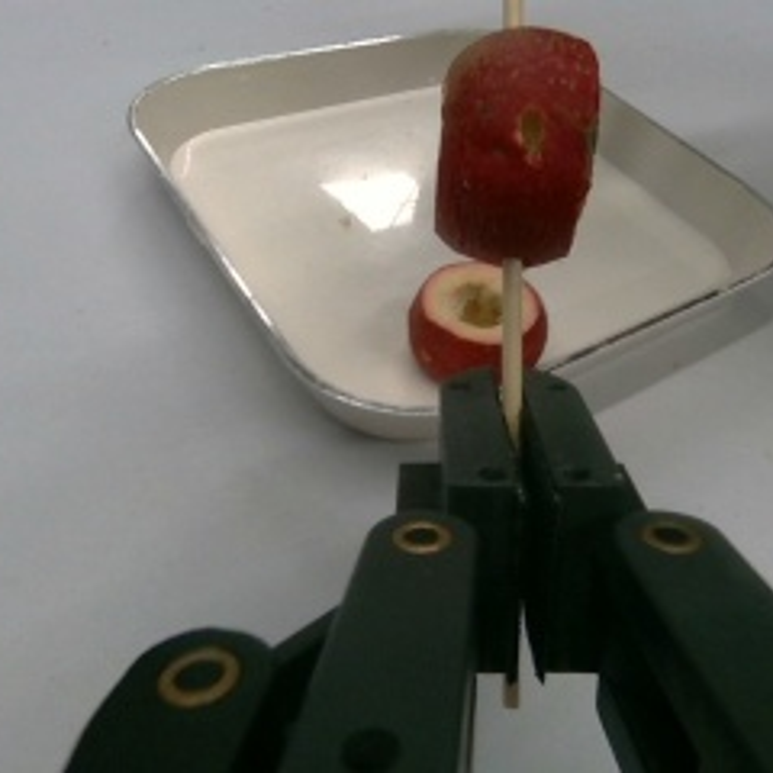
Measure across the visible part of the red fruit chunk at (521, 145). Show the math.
Physical size ≈ 1.6 cm
Opposite edges: (443, 140), (591, 150)
Size in pixels = √((591 - 443)² + (150 - 140)²) = 148 px
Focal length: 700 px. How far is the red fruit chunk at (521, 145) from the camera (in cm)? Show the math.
Depth = focal length · physical size / size in pixels = 700 · 1.6 / 148 = 7.6 cm
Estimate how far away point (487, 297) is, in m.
0.160
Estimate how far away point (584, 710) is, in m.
0.120
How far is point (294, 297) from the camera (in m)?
0.177
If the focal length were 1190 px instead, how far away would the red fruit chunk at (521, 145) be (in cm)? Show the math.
Depth = focal length · physical size / size in pixels = 1190 · 1.6 / 148 = 12.9 cm
